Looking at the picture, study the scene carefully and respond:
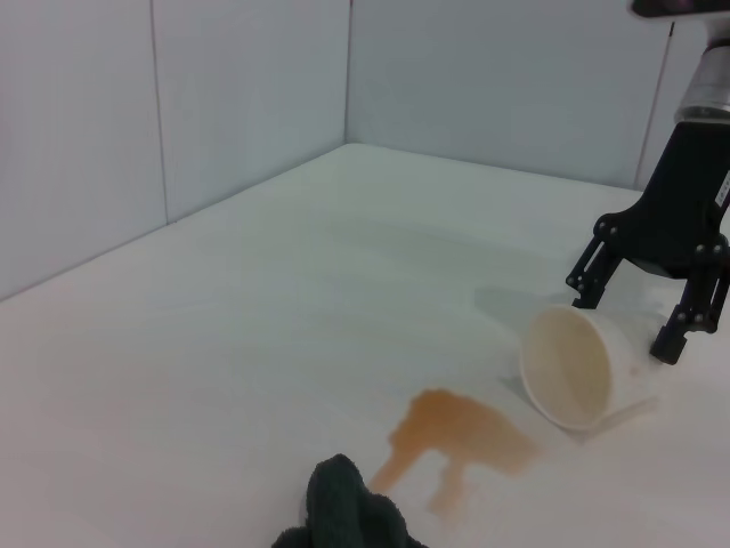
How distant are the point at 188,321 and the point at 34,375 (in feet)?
0.360

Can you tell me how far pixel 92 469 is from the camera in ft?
1.200

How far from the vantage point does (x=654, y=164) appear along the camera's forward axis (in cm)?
85.0

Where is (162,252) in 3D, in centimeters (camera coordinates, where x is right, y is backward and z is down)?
(-17.1, -61.2, -2.1)

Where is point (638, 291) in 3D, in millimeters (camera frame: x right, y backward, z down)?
(242, -603, 13)

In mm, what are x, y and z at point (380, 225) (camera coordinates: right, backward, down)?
(24, -706, -52)

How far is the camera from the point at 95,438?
38.7cm

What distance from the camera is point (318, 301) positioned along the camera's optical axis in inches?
21.56

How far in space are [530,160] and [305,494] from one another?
0.651m

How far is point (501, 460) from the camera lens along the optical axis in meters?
0.392

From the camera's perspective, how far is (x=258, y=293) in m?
0.553

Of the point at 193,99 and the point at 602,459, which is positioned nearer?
the point at 602,459

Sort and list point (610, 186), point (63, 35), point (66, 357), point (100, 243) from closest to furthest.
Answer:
1. point (66, 357)
2. point (63, 35)
3. point (100, 243)
4. point (610, 186)

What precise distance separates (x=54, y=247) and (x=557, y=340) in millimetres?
384

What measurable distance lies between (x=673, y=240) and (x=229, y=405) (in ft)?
0.934

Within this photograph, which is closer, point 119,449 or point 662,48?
point 119,449

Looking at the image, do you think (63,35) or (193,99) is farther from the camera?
(193,99)

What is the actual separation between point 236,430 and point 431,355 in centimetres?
15.3

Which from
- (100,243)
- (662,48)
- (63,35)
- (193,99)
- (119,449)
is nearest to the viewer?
(119,449)

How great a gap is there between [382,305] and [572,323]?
0.166 meters

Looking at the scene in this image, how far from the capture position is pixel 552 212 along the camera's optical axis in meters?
0.771

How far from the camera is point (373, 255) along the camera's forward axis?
2.089 ft

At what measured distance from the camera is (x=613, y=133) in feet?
2.794
